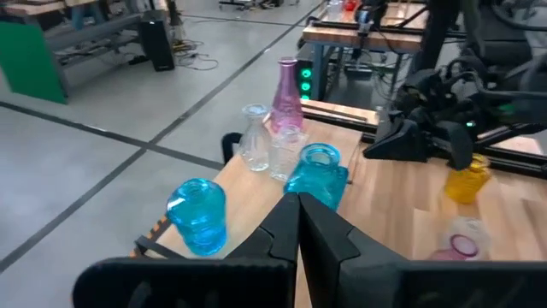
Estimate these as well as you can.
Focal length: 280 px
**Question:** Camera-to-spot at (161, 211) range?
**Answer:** 1.67 meters.

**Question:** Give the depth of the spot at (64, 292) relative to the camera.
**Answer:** 1.29 meters.

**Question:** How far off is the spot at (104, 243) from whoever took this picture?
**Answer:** 1.50 meters.

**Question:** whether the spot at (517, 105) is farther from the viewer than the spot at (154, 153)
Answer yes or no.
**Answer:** No.

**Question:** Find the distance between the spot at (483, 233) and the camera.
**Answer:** 0.46 meters.

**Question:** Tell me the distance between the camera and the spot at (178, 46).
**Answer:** 3.78 meters.

